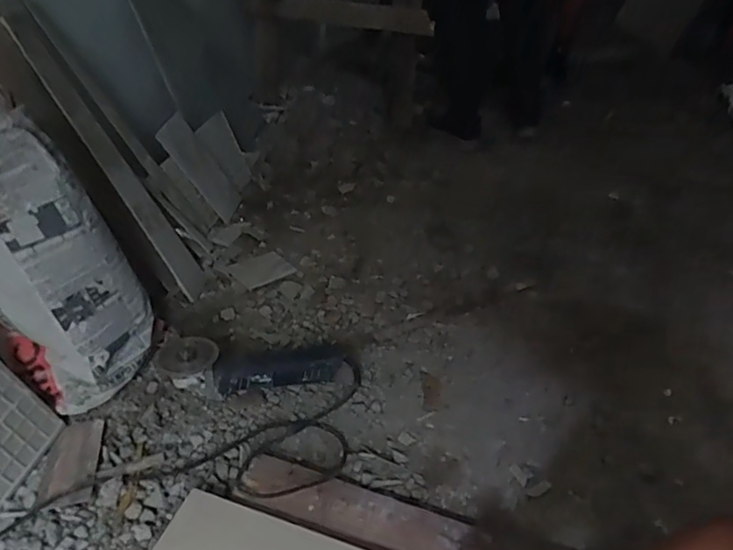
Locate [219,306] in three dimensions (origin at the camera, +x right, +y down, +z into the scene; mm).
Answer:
(-321, 68, 1155)

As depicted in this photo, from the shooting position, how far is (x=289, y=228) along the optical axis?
4.652ft

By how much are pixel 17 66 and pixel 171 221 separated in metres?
0.419

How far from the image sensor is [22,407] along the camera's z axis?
82.4cm

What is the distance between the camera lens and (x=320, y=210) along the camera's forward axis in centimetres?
146.9

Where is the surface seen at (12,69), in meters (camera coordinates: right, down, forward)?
(-0.619, -0.359, 0.926)

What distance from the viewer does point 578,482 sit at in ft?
2.675

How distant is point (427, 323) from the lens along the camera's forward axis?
1.098 meters

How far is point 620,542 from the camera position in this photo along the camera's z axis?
28.81 inches

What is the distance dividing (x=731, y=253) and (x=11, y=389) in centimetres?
163.3

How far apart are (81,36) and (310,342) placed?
40.10 inches

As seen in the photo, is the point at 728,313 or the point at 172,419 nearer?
the point at 172,419

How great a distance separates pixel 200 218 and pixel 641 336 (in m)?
1.074

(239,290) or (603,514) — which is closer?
(603,514)

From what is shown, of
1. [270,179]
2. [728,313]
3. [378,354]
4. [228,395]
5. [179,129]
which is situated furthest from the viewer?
[270,179]

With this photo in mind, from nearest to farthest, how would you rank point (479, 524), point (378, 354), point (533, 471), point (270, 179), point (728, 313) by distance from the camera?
point (479, 524), point (533, 471), point (378, 354), point (728, 313), point (270, 179)

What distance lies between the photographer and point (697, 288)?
4.010ft

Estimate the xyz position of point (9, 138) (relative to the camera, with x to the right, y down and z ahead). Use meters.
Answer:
(-0.514, -0.196, 0.761)

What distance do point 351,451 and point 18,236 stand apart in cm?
60.4

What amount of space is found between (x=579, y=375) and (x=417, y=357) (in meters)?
0.308

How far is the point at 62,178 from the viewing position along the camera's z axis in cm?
81.5

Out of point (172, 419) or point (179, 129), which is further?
point (179, 129)

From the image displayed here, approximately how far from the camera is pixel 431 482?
0.813 meters
